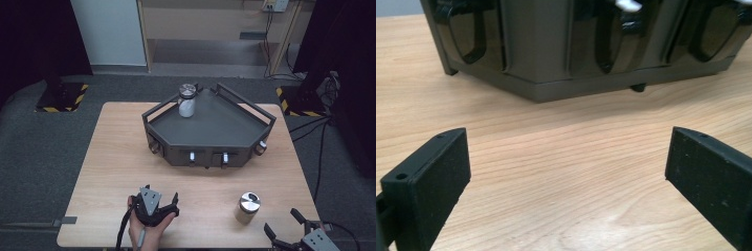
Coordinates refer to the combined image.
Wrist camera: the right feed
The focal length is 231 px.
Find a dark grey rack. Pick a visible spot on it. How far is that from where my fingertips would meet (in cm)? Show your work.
Where the fingertips would meet: at (563, 139), depth: about 11.4 cm
Dark grey rack: at (547, 60), depth: about 23.7 cm
Ahead = object depth - fingertip depth = 23.7 - 11.4 = 12.3 cm
Right of the fingertips: about -0.6 cm
Down from the fingertips: about -7.3 cm
Straight-line distance = sqrt(ahead^2 + right^2 + down^2) = sqrt(12.3^2 + (-0.6)^2 + (-7.3)^2) = 14.3 cm
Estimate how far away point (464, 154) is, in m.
0.09
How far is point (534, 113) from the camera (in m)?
0.26
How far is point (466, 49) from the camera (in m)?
0.23
